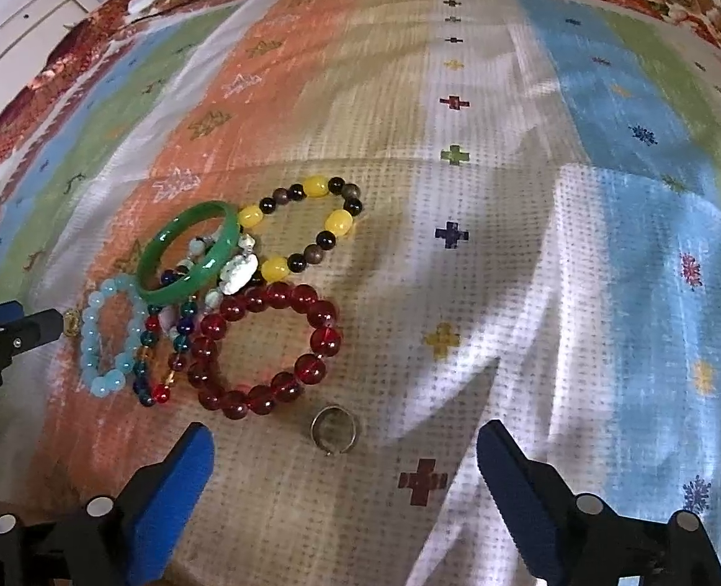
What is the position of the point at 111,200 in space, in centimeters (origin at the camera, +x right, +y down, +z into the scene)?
(-19.7, -7.9, 25.2)

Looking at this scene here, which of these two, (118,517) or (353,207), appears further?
(353,207)

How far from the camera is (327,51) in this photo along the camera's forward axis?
300mm

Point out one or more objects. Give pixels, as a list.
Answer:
- red bead bracelet (264, 352)
- green bangle (188, 251)
- light blue bead bracelet (107, 343)
- silver ring (332, 429)

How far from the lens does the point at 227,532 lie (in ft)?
0.43

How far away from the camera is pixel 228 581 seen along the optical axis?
118 mm

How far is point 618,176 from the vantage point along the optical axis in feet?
0.59

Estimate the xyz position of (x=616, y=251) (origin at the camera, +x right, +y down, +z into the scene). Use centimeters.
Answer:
(12.9, -2.4, 16.1)

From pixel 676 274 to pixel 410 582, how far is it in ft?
0.64

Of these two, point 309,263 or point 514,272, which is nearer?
point 514,272

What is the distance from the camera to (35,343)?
0.487 ft

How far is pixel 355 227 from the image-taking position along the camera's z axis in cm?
19.3

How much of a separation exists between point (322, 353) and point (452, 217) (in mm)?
93

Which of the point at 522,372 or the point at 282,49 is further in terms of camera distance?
the point at 282,49

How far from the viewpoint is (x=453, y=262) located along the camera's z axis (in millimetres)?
174

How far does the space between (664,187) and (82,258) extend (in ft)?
1.29

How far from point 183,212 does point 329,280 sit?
112 mm

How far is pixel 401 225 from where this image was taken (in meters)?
0.19
